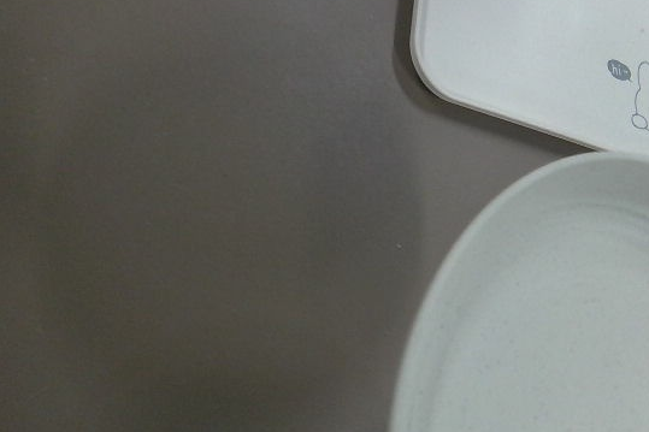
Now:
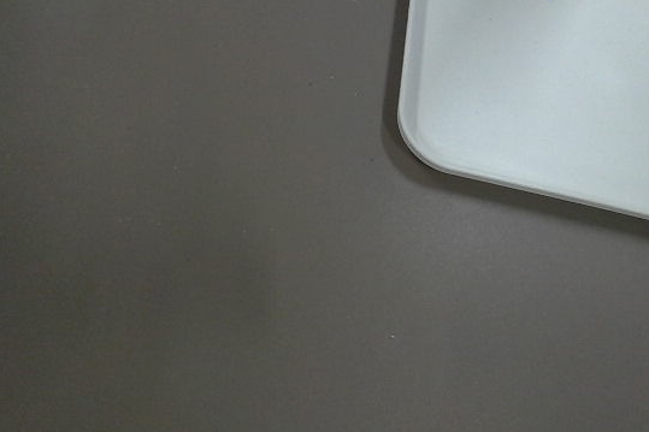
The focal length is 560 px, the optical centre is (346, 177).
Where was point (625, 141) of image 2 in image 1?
[582, 78]
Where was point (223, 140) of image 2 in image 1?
[256, 56]
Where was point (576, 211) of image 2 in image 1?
[541, 139]
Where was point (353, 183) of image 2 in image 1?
[371, 106]
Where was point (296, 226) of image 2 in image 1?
[324, 145]
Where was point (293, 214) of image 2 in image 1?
[321, 133]
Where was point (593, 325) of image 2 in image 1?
hidden
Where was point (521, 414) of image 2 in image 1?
hidden
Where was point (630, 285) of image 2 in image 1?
hidden
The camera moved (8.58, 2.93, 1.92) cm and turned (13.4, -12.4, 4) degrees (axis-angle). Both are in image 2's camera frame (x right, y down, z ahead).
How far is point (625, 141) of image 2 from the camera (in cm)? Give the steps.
Same point in image 1: (582, 78)
Lens distortion: small
Corrected for the turn = (582, 78) rotated by (-13.4, 12.4, -4) degrees = (732, 184)
Disparity in x = 732 − 625 = 107 px
Pixels from centre = 732 − 346 = 386 px
Depth = (focal length × move right − pixels from centre × move ahead) ÷ disparity = (560 × 8.58 − 386 × 1.92) ÷ 107 = (4804.8 − 741.12) ÷ 107 = 4063.68 ÷ 107 = 38.0 cm
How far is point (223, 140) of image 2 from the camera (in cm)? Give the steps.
Same point in image 1: (256, 56)
Lens distortion: small
Corrected for the turn = (256, 56) rotated by (-13.4, 12.4, -4) degrees = (376, 192)
Disparity in x = 376 − 223 = 153 px
Pixels from centre = 376 − 346 = 30 px
Depth = (focal length × move right − pixels from centre × move ahead) ÷ disparity = (560 × 8.58 − 30 × 1.92) ÷ 153 = (4804.8 − 57.6) ÷ 153 = 4747.2 ÷ 153 = 31.0 cm
